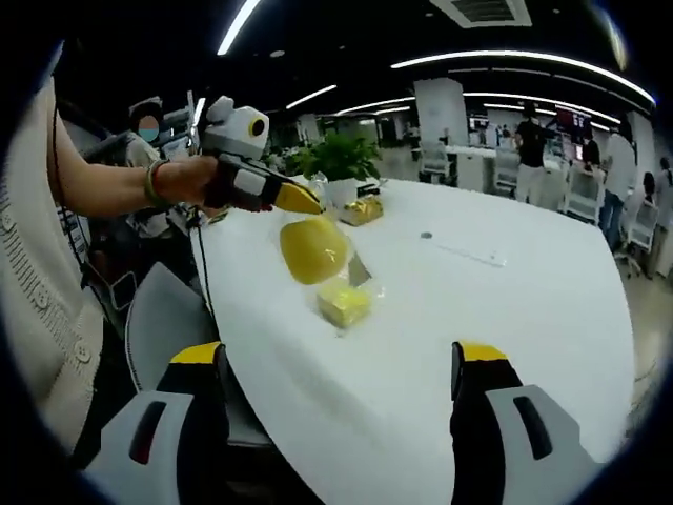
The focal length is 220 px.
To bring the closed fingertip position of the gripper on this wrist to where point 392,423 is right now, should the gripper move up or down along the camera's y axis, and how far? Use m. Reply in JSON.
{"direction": "down", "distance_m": 0.171}

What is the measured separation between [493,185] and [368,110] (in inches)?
149.98

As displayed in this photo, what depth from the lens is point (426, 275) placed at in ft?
1.566

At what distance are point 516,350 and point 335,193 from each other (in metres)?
0.838

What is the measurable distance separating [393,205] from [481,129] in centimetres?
542.1

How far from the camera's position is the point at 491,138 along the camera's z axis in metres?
3.960

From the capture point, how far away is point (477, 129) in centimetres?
418.9

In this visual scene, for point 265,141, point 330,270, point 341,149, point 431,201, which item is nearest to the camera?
point 330,270

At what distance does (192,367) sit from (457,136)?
574.4 centimetres

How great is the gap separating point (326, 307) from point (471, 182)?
10.445 feet

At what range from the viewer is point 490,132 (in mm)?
3925

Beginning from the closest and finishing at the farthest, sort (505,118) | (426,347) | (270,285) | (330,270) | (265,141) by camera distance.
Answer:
(330,270), (265,141), (426,347), (270,285), (505,118)

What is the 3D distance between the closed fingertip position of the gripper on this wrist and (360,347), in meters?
0.241

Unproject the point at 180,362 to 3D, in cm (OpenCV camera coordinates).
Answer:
(-7.2, 5.2, 7.3)

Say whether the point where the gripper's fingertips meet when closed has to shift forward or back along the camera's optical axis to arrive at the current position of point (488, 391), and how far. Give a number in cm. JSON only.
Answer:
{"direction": "back", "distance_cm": 7.5}

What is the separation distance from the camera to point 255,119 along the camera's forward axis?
224 millimetres

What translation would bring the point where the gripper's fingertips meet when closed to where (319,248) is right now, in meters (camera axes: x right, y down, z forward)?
(-0.031, -0.055, 0.104)

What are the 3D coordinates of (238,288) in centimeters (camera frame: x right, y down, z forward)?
(-26.5, 10.6, 54.1)

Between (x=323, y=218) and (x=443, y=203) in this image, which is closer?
(x=323, y=218)

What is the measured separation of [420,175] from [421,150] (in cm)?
42.2

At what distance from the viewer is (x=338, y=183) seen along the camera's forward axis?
89.0 centimetres

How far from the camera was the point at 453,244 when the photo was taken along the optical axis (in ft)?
1.860

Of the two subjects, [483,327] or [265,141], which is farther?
[483,327]

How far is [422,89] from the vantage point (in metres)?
4.128

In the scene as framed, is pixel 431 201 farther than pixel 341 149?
Yes

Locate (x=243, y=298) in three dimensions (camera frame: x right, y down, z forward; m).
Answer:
(-0.234, 0.122, 0.505)

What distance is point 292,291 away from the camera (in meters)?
0.504
